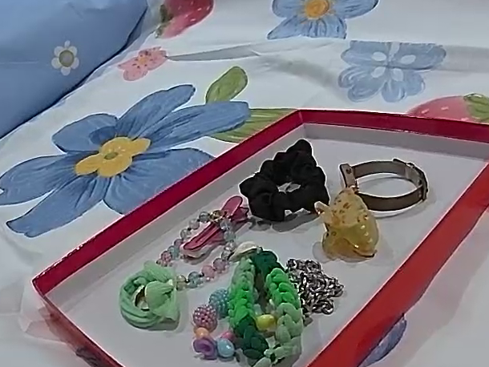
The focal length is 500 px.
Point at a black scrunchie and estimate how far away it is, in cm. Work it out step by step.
Pixel: (294, 165)
Edges: (249, 205), (320, 168)
Apparent size = sqrt((320 - 249)^2 + (205 - 168)^2) = 80 px
Actual size: about 5.9 cm
Distance from the camera = focal length * actual size / apparent size = 500 * 5.9 / 80 = 36.9 cm
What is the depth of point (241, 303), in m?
0.250
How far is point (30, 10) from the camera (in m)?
0.676
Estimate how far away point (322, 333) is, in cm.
24.1
